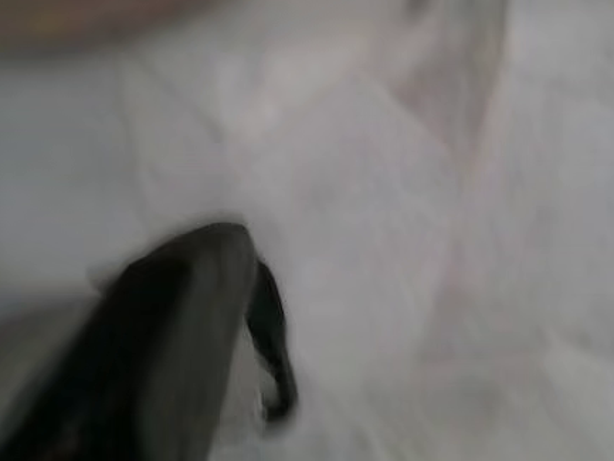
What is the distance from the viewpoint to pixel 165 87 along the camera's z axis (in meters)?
0.621

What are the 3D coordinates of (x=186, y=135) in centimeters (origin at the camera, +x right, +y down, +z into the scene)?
(-13.0, -10.4, 62.5)

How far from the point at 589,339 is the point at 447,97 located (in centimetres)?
33.2

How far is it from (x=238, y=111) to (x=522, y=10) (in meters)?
0.337

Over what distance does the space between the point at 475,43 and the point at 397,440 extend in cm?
46.4

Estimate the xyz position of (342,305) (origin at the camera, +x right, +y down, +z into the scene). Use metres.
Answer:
(0.040, 0.084, 0.649)

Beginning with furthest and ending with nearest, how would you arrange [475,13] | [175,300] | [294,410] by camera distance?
[294,410] > [475,13] > [175,300]

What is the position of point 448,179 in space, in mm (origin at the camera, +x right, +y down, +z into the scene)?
(160, -58, 631)

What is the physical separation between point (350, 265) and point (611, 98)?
14.07 inches

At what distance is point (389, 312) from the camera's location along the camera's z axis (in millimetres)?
649

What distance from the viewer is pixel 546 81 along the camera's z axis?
0.618m

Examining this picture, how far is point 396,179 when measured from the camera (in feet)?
2.070

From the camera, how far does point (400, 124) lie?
0.624 m

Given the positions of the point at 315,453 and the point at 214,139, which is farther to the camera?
the point at 315,453

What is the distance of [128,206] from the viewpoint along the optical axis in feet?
2.083

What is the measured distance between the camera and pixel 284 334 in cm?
64.9

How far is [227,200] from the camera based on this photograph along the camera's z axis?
634 mm

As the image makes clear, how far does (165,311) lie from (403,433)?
65.1 cm

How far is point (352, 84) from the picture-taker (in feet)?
2.027

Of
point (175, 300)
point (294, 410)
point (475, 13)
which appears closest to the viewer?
point (175, 300)

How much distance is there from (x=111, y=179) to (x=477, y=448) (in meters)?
0.519
